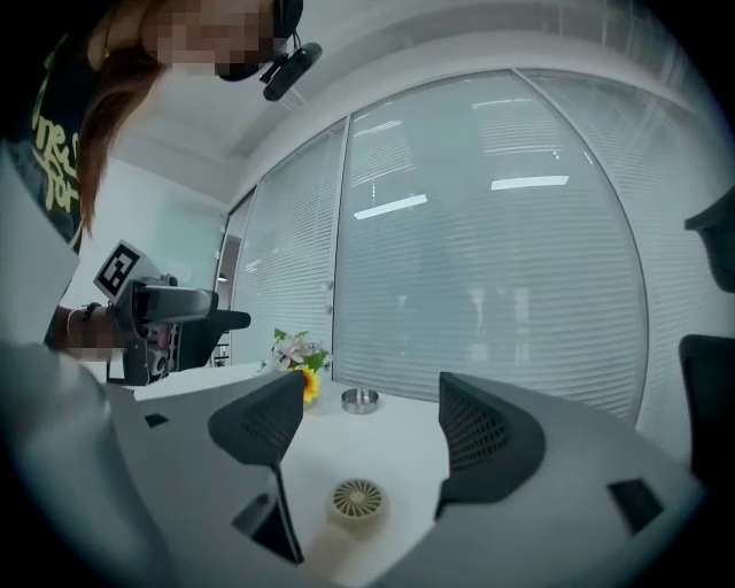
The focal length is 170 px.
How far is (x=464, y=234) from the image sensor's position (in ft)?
1.551

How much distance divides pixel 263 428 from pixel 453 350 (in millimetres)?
495

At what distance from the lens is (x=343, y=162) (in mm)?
795

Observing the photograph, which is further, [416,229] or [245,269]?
[245,269]

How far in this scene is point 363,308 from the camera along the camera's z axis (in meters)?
0.609

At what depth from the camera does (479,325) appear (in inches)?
16.54

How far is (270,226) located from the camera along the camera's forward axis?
107.6cm

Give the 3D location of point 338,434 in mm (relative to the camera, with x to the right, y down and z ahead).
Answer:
(-64, 301, 291)

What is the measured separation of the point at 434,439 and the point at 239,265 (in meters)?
1.647

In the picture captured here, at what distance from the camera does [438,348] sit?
46.7cm

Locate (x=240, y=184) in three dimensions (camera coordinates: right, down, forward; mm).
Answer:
(-1735, -1414, 1804)

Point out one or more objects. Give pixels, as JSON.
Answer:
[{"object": "fan", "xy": [358, 503]}]

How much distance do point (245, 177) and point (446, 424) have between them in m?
2.848

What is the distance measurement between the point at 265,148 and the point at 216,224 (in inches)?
45.31

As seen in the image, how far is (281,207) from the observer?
3.436 ft

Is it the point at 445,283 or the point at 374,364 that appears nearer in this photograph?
the point at 445,283

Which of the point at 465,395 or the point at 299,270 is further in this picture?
the point at 299,270

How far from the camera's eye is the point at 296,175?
3.453ft
